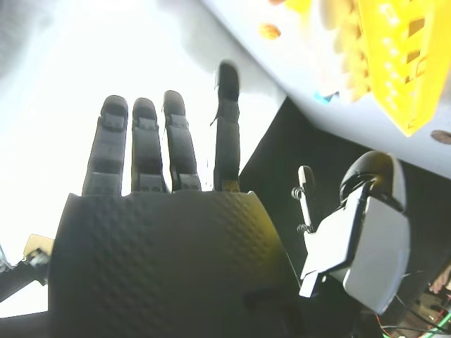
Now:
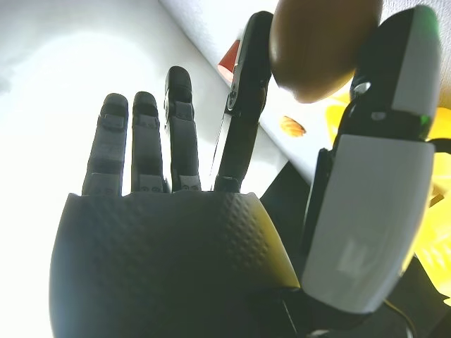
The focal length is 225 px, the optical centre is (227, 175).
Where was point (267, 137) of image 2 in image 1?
[261, 70]
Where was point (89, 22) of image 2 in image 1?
out of view
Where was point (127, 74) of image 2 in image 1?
[139, 11]
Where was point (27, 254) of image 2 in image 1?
[81, 161]
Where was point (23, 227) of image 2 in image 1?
[77, 137]
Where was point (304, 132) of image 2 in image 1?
[279, 34]
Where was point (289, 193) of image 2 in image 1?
[293, 130]
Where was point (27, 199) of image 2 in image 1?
[78, 114]
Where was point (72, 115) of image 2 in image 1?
[103, 44]
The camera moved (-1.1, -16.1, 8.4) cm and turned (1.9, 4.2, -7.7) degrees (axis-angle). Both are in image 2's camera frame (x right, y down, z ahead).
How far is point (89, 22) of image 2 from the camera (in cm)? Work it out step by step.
Same point in image 1: out of view, so can't triangulate
Estimated depth ≈ 25.8 cm
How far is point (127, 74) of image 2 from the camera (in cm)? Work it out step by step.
Same point in image 1: (139, 11)
Lens distortion: too large to triangulate
Estimated depth ≈ 29.1 cm
